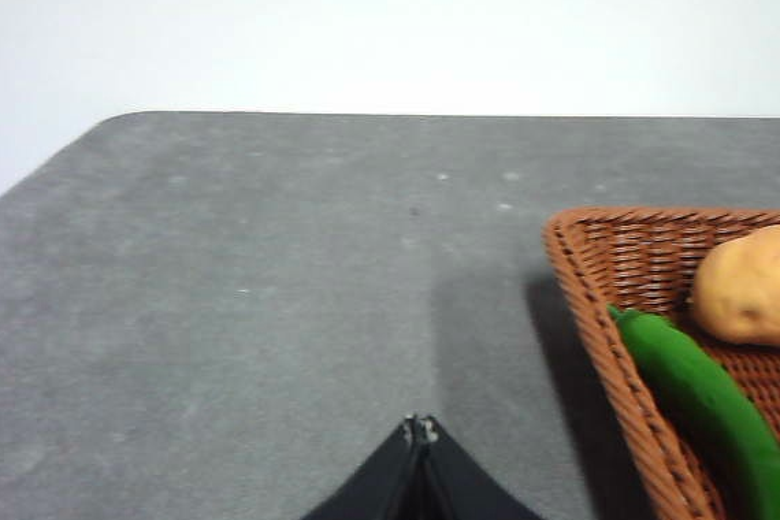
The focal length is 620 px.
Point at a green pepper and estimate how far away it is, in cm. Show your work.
Location: (710, 413)
Opposite edges: (691, 441), (756, 406)
Span in the image = sqrt((756 - 691)^2 + (441 - 406)^2) = 74 px
Actual span ≈ 3.0 cm
Distance from the camera = focal length * actual span / span in the image = 620 * 3.0 / 74 = 25.1 cm
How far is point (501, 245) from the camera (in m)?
0.465
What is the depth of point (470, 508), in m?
0.090
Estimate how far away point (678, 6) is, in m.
0.688
